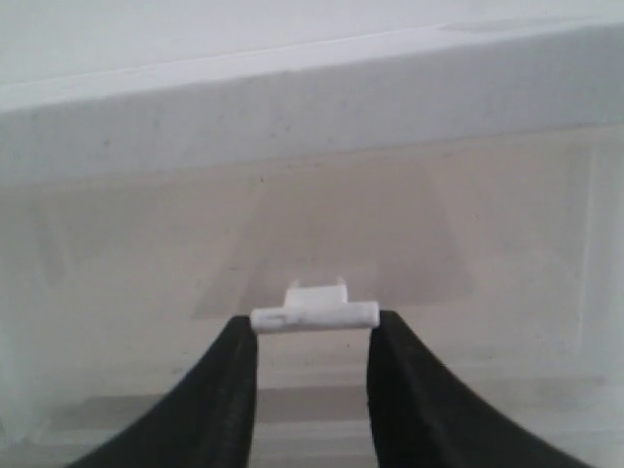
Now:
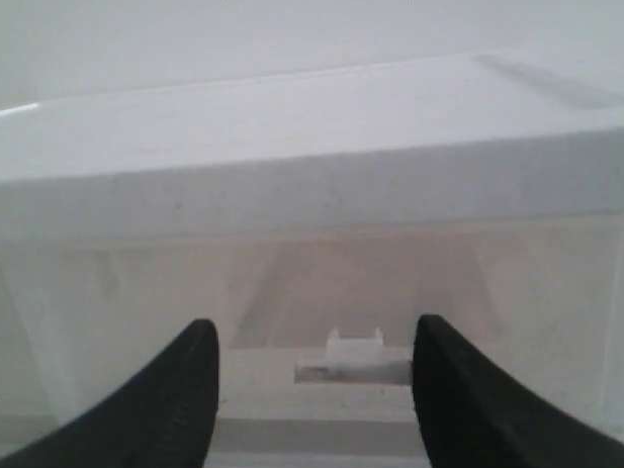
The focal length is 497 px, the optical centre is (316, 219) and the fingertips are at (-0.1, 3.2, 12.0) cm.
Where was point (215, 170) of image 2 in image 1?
[144, 98]
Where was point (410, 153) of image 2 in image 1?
[362, 67]
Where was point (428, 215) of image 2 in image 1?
[385, 141]
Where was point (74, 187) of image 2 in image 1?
out of view
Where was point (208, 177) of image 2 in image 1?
[137, 106]
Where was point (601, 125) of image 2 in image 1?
[572, 28]
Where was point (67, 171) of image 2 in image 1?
out of view
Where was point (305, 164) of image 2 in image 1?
[245, 86]
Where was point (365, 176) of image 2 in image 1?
[314, 97]
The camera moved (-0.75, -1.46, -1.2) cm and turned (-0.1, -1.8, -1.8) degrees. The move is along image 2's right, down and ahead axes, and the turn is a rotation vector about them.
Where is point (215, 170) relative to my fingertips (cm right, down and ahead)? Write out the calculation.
Same point in image 1: (144, 98)
Lens distortion: small
Corrected for the turn = (144, 98) rotated by (0.1, 1.8, 1.8) degrees = (165, 93)
Disparity in y = 93 - 170 = -77 px
Pixels from centre = 93 - 219 = -126 px
Depth = (focal length × move down - pixels from centre × move ahead) / disparity = (497 × (-1.46) - (-126) × (-1.2)) / (-77) = (-725.62 - 151.2) / (-77) = -876.82 / (-77) = 11.4 cm
Right of the camera = (x - centre x) × depth / focal length = (215 - 316) × 11.4 / 497 = -2.3 cm
Down from the camera = (y - centre y) × depth / focal length = (170 - 219) × 11.4 / 497 = -1.1 cm
Offset = (right, down, depth) - fingertips = (-2.3, -1.1, 11.4) - (-0.1, 3.2, 12.0) = (-2.2, -4.3, -0.6) cm
Would the fingertips close on that exact spot? no
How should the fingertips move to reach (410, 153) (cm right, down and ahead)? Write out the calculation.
Same point in image 1: (362, 67)
Lens distortion: small
Corrected for the turn = (362, 67) rotated by (0.1, 1.8, 1.8) degrees = (383, 67)
Disparity in y = 67 - 153 = -86 px
Pixels from centre = 67 - 219 = -152 px
Depth = (focal length × move down - pixels from centre × move ahead) / disparity = (497 × (-1.46) - (-152) × (-1.2)) / (-86) = (-725.62 - 182.4) / (-86) = -908.02 / (-86) = 10.6 cm
Right of the camera = (x - centre x) × depth / focal length = (410 - 316) × 10.6 / 497 = 2.0 cm
Down from the camera = (y - centre y) × depth / focal length = (153 - 219) × 10.6 / 497 = -1.4 cm
Offset = (right, down, depth) - fingertips = (2.0, -1.4, 10.6) - (-0.1, 3.2, 12.0) = (2.1, -4.6, -1.4) cm
Would the fingertips close on that exact spot? no
